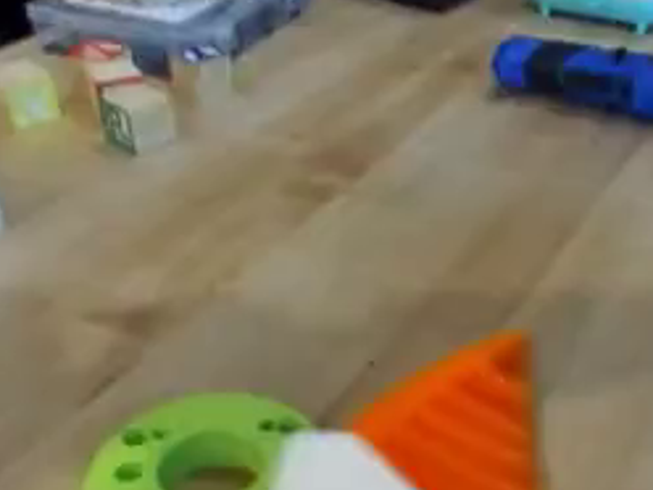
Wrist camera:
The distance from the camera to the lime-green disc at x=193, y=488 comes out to 38 cm.
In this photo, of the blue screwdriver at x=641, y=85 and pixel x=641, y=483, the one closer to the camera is pixel x=641, y=483.
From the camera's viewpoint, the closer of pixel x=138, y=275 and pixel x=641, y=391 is pixel x=641, y=391.
